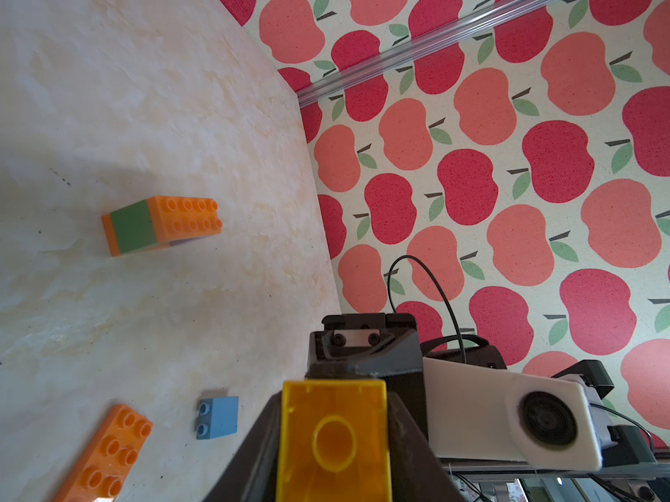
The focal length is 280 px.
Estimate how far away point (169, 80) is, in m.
0.33
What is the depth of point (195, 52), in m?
0.39
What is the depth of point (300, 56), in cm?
71.4
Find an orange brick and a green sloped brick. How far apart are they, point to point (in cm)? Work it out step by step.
Orange brick: pixel (99, 475), depth ≈ 17.7 cm
Green sloped brick: pixel (132, 222), depth ≈ 21.5 cm
Gap across the image ≈ 15.3 cm
Depth gap = 21.5 − 17.7 = 3.8 cm
Straight-line distance = √(gap across the image² + depth gap²) = √(15.3² + 3.8²) = 15.8 cm
